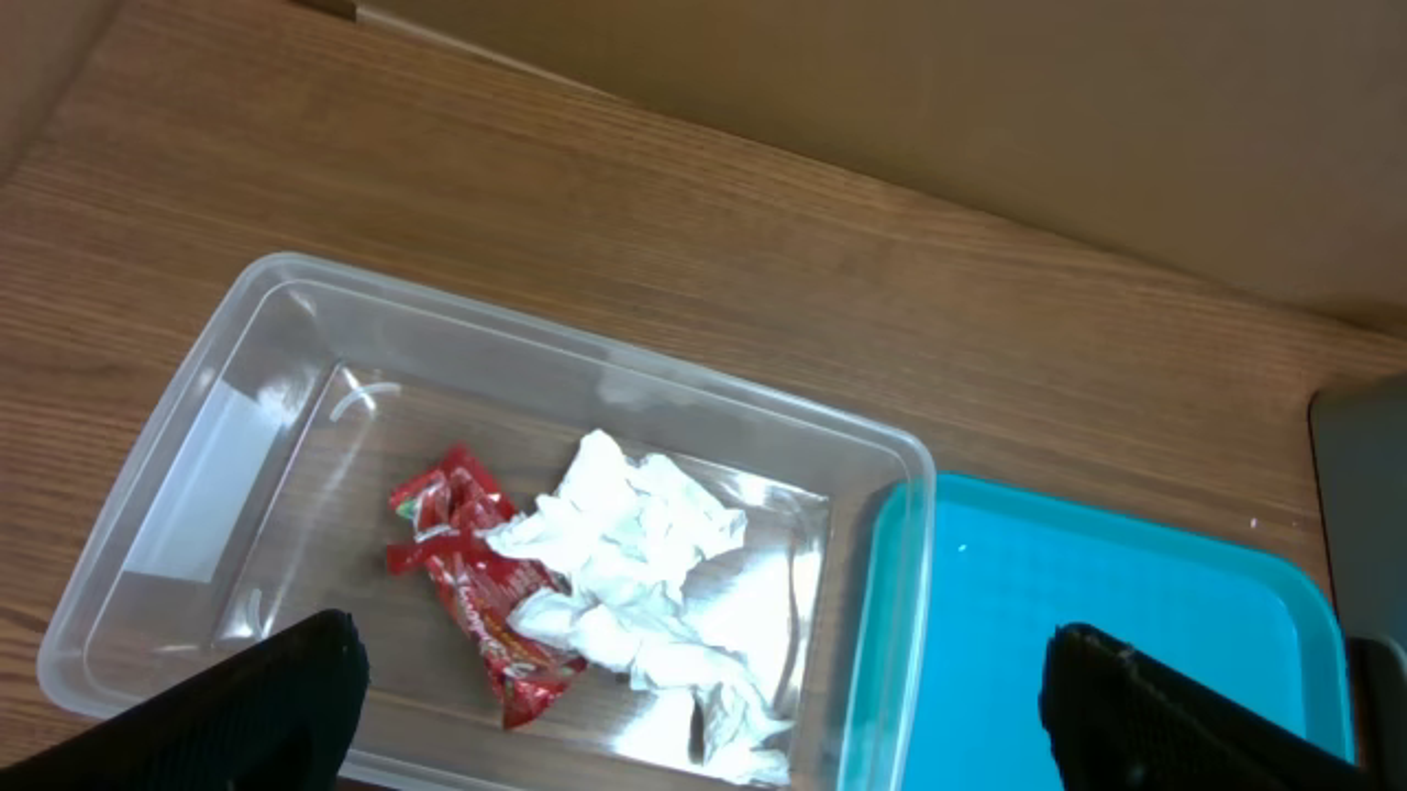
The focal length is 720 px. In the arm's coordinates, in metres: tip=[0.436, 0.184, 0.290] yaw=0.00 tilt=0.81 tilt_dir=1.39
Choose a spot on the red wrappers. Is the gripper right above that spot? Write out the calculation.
Red wrappers: pixel (475, 583)
Spot straight below the gripper: (598, 648)
Error right in the picture: about -0.059 m
Error up in the picture: about 0.028 m
Picture right, in the arm's axes = (cos(yaw), sin(yaw)) = (cos(0.00), sin(0.00)) = (1.000, 0.000)
Picture up, in the arm's axes = (-sin(yaw), cos(yaw)) = (0.000, 1.000)
Move = error right * picture right + error up * picture up = -0.059 * (1.000, 0.000) + 0.028 * (0.000, 1.000) = (-0.059, 0.028) m
New position = tip + move = (0.436, 0.184) + (-0.059, 0.028) = (0.377, 0.212) m
Length of the move = sqrt((-0.059)^2 + 0.028^2) = 0.065 m
Lined up (within 0.02 m)? 0.065 >= 0.02, so no
